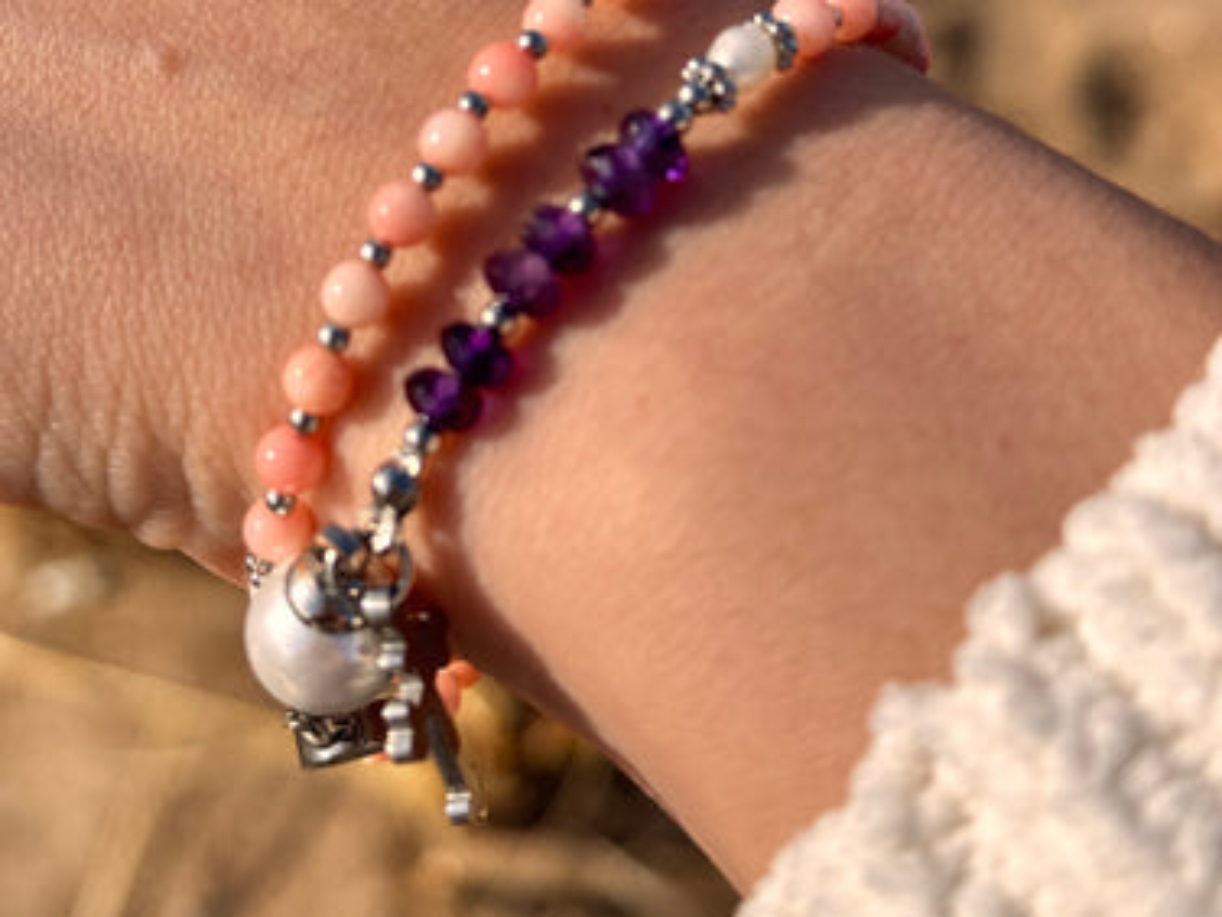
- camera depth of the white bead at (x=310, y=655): 174 mm.
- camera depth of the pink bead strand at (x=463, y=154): 176 mm.
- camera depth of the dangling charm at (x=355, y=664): 175 mm.
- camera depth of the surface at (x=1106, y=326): 172 mm.
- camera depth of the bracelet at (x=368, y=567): 174 mm.
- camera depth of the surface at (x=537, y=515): 172 mm.
